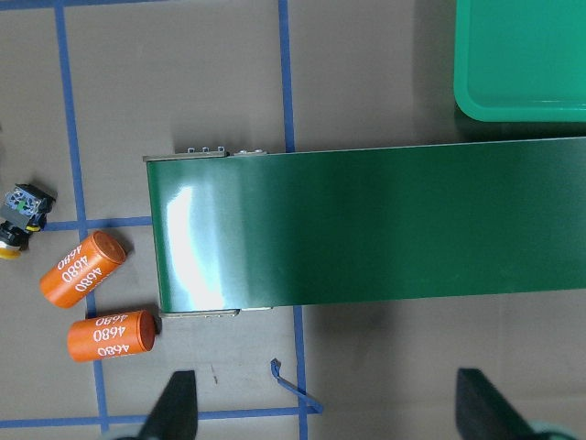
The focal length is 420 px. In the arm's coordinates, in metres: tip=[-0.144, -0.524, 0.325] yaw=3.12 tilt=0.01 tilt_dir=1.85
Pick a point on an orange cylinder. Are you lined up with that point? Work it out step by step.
Orange cylinder: pixel (98, 256)
Going straight down, the gripper lands at: (307, 249)
Error right in the picture ≈ -0.216 m
Error up in the picture ≈ -0.010 m
Picture right, in the arm's axes = (cos(yaw), sin(yaw)) = (cos(3.12), sin(3.12)) = (-1.000, 0.022)
Picture up, in the arm's axes = (-sin(yaw), cos(yaw)) = (-0.022, -1.000)
Move = error right · picture right + error up · picture up = -0.216 · (-1.000, 0.022) + (-0.010) · (-0.022, -1.000) = (0.216, 0.005) m
Target = tip + move = (-0.144, -0.524) + (0.216, 0.005) = (0.072, -0.519) m
Length of the move = √(0.216² + 0.005²) = 0.216 m
Lined up (within 0.02 m)? 0.216 ≥ 0.02, so no
